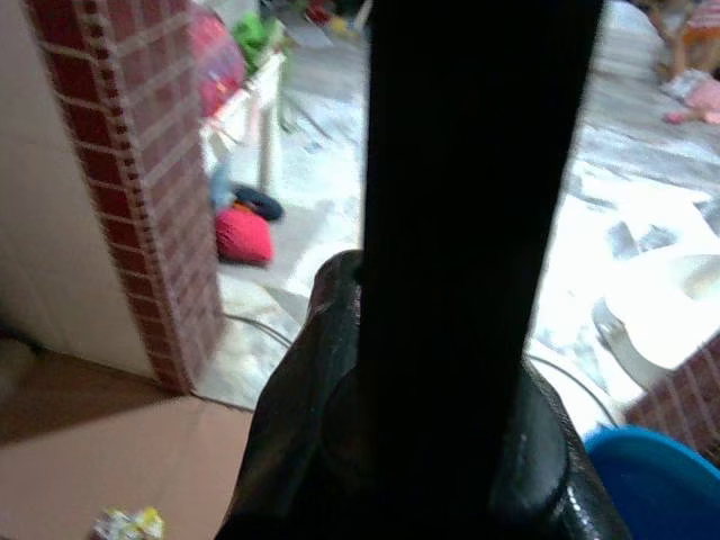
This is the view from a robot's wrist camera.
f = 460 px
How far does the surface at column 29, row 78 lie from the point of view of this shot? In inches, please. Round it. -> 19 inches
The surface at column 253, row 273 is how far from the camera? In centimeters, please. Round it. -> 106 centimeters
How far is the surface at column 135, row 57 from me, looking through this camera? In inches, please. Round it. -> 19 inches
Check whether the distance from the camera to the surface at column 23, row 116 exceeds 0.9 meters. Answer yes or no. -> no
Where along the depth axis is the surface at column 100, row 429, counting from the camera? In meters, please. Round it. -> 0.78 meters
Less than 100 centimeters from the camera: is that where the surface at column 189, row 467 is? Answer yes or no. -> yes
